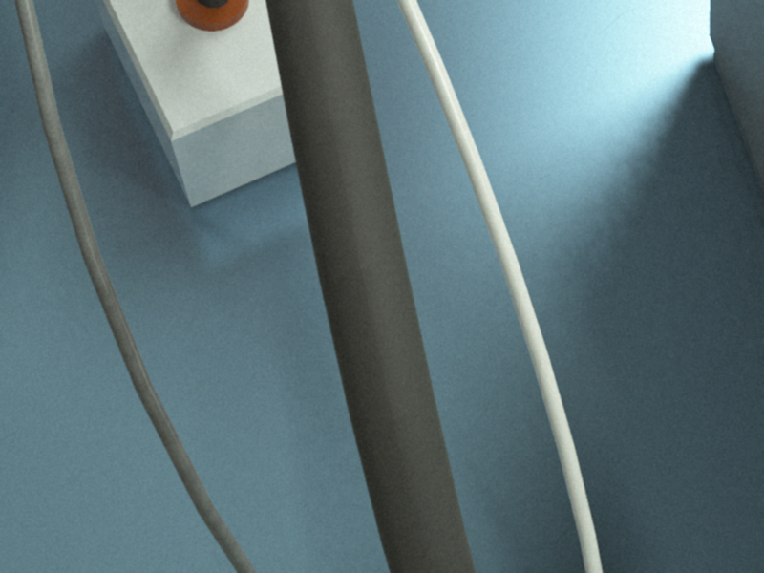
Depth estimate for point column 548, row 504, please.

49.8 cm.

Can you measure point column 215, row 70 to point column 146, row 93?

2.7 cm.

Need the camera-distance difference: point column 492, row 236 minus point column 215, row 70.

-10.4 cm.

